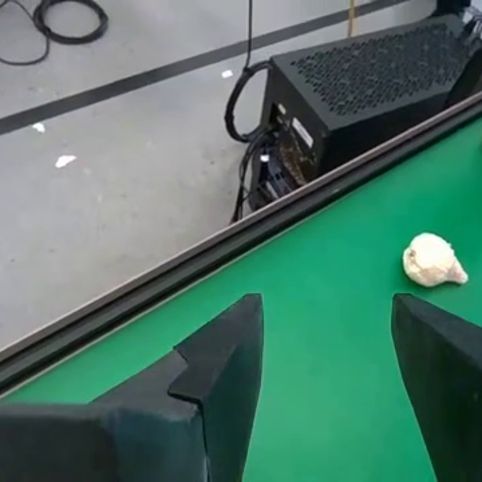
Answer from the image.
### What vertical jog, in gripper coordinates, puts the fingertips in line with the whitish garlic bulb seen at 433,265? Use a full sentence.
For the arm to point straight at the whitish garlic bulb seen at 433,265, its up/down shift in gripper coordinates is 87 millimetres down.

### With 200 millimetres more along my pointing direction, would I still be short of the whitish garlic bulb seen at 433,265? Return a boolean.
true

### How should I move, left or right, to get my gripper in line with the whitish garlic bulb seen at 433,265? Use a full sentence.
To center on the whitish garlic bulb seen at 433,265, the arm must translate right.

